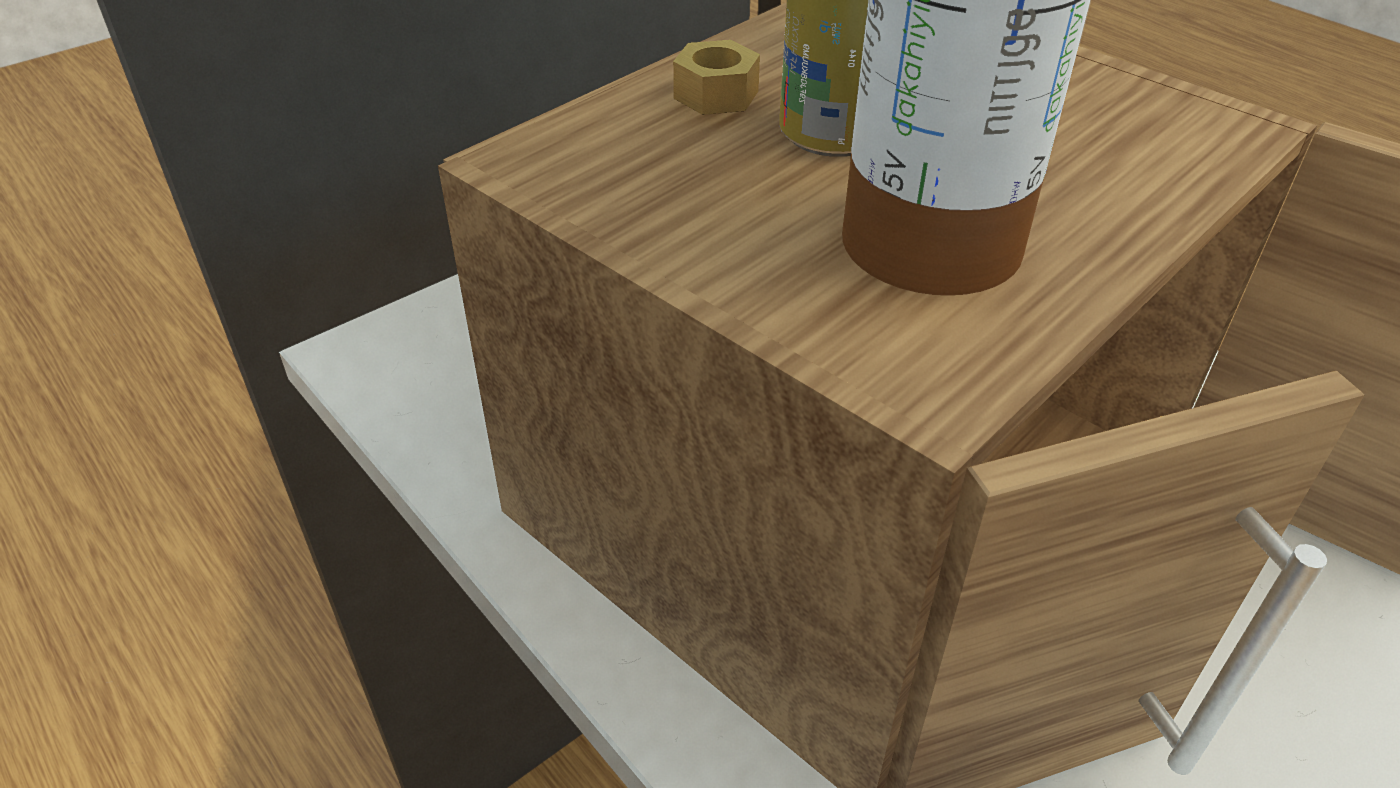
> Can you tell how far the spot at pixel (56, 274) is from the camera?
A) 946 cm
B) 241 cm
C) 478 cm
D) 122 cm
B) 241 cm
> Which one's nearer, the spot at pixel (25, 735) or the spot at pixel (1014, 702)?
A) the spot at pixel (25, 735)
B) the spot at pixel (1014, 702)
B) the spot at pixel (1014, 702)
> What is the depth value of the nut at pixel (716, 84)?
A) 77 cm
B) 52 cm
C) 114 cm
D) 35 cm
B) 52 cm
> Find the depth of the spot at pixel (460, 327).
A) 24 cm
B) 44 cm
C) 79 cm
C) 79 cm
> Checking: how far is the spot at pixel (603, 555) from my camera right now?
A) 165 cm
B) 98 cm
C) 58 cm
C) 58 cm
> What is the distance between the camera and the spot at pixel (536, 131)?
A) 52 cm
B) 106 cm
A) 52 cm
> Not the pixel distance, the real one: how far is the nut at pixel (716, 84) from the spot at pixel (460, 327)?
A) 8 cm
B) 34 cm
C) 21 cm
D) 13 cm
B) 34 cm
